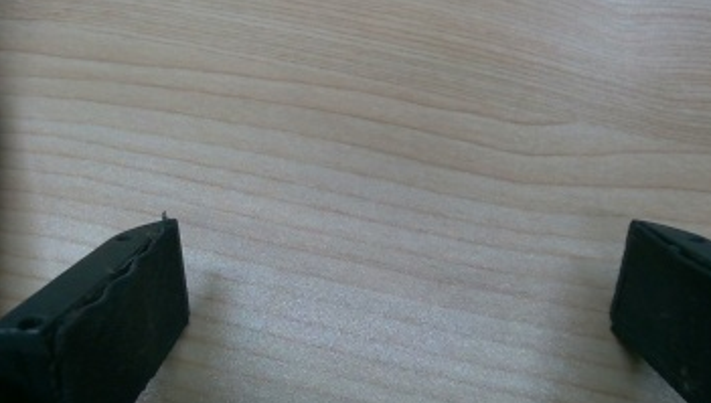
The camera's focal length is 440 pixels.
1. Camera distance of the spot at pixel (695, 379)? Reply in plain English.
Along the camera's viewing axis, the spot at pixel (695, 379) is 2.7 inches out.
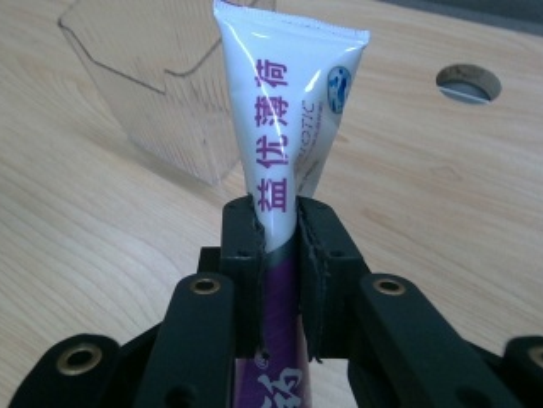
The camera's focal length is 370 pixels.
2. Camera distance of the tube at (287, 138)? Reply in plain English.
Along the camera's viewing axis, the tube at (287, 138) is 3.4 inches out.
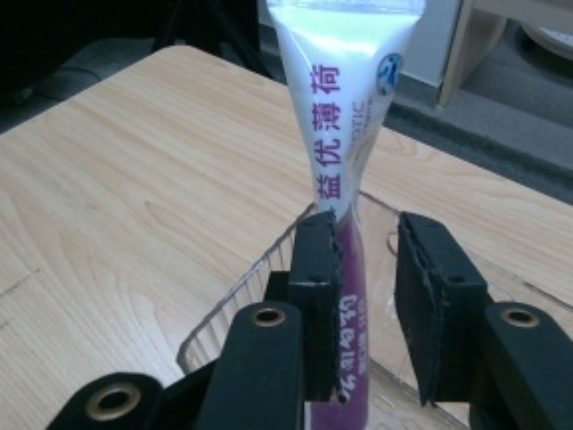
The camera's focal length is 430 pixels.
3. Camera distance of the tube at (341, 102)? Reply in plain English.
Along the camera's viewing axis, the tube at (341, 102) is 3.4 inches out.
